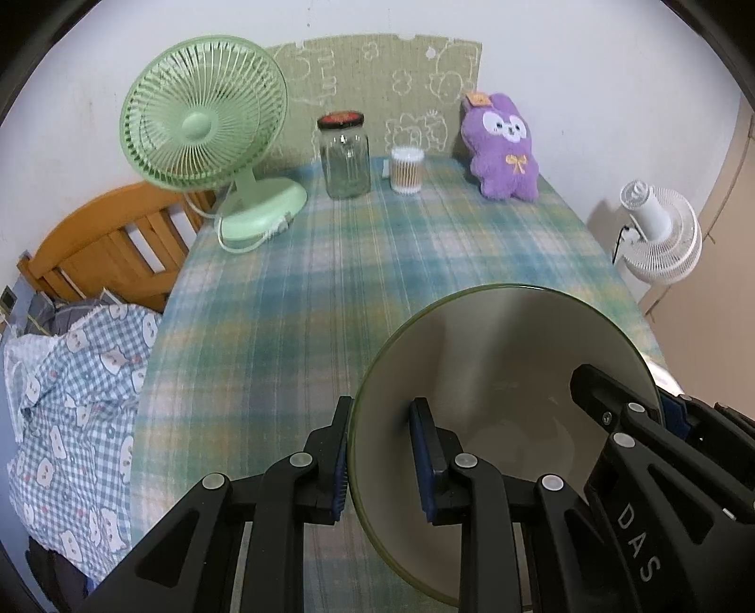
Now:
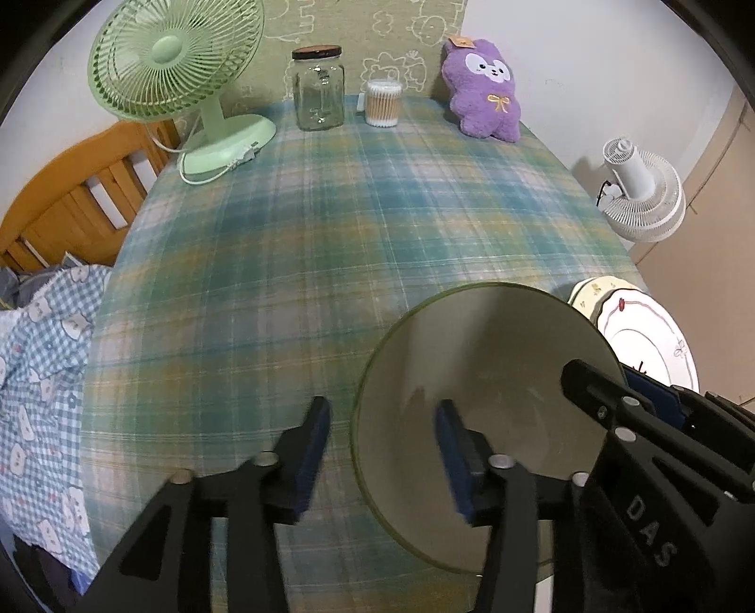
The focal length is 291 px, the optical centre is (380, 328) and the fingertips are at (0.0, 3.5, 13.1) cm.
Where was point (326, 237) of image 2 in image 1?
[355, 319]
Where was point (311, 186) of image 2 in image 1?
[341, 265]
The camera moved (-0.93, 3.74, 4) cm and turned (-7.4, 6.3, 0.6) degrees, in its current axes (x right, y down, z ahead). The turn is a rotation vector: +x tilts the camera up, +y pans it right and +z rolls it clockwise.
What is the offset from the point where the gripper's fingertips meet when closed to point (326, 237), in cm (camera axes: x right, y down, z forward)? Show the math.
In image 1: (355, 319)
Lens distortion: too large to triangulate
Estimated depth ~ 26.0 cm
Right of the camera ~ -5.1 cm
Down from the camera ~ -8.5 cm
From the fingertips = (right, down, depth) - fingertips = (-5.1, -8.5, 26.0) - (0.0, 3.5, 13.1) = (-5.1, -12.0, 12.9) cm
Between the fingers? no
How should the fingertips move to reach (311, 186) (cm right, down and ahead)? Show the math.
In image 1: (341, 265)
Lens distortion: too large to triangulate
Estimated depth ~ 29.5 cm
Right of the camera ~ -7.9 cm
Down from the camera ~ -16.0 cm
From the fingertips = (right, down, depth) - fingertips = (-7.9, -16.0, 29.5) - (0.0, 3.5, 13.1) = (-7.9, -19.5, 16.4) cm
Between the fingers? no
